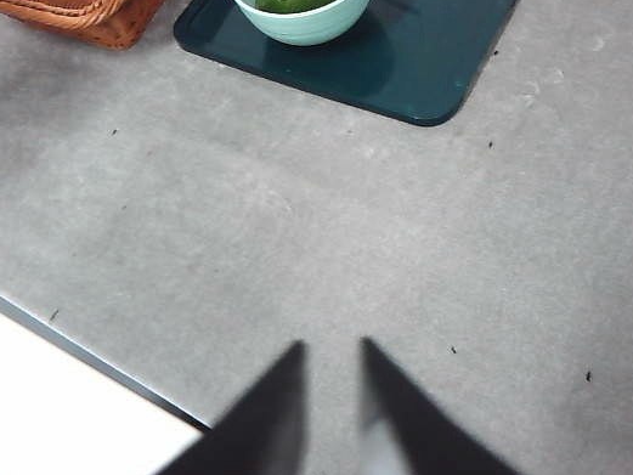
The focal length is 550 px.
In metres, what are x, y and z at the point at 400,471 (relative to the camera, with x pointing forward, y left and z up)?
(0.079, -0.012, -0.033)

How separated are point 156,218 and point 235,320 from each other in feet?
0.349

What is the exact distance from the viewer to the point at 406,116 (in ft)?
1.322

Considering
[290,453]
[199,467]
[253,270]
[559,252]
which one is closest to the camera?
[199,467]

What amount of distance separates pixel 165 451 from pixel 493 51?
0.367 meters

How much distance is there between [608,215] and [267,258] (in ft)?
0.737

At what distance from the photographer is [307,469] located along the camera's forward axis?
316mm

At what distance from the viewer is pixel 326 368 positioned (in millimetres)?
339

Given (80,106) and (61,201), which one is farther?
(80,106)

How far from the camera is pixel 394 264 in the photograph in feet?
1.184

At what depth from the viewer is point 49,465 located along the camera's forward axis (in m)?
0.342

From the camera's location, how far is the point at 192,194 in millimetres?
415

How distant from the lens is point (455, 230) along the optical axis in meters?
0.364

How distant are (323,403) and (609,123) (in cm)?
27.2

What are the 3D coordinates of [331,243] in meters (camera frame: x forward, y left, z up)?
(0.376, -0.010, -0.004)

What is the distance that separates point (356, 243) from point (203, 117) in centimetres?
17.4

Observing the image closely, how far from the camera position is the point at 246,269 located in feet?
1.246

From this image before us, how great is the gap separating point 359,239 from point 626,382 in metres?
0.178

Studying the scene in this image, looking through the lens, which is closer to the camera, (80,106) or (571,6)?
(571,6)

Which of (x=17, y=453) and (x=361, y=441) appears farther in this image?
(x=17, y=453)

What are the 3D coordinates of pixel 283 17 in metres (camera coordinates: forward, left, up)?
(0.391, 0.023, 0.158)

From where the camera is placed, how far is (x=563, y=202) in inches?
14.09

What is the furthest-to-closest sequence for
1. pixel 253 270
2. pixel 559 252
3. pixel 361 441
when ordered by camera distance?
pixel 253 270, pixel 559 252, pixel 361 441
